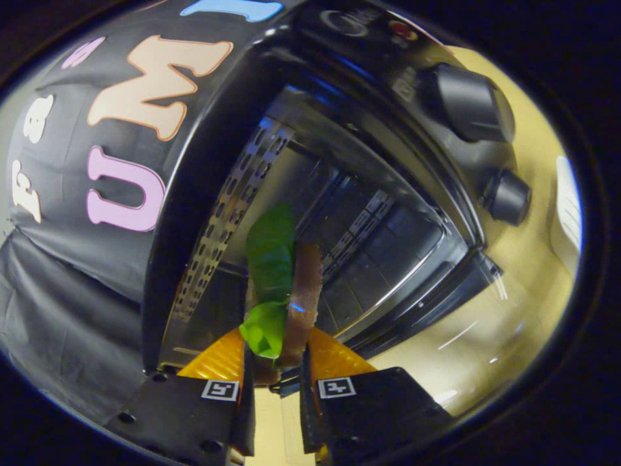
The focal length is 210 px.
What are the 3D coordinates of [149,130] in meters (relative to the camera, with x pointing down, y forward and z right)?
(-0.312, 0.359, -0.389)

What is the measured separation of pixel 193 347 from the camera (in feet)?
0.507

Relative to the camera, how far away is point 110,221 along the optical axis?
47.4cm

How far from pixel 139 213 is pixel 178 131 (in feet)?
1.071

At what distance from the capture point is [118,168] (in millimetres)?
384

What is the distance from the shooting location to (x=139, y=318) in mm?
623

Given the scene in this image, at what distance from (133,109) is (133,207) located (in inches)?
13.98

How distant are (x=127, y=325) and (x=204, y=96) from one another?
1032mm

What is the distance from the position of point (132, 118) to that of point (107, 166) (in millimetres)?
185

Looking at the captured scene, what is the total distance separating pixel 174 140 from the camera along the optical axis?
1.347 ft

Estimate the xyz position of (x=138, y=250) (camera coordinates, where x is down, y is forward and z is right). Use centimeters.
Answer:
(6.7, 56.8, -60.6)

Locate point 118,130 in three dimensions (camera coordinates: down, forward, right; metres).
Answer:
(-0.329, 0.313, -0.481)

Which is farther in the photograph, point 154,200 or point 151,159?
point 154,200

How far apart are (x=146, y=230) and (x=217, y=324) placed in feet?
1.885

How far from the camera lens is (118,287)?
1.949 feet

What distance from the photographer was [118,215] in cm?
47.5

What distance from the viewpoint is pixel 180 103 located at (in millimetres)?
350

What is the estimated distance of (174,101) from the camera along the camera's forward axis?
33.6 centimetres

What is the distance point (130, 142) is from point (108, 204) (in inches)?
10.01
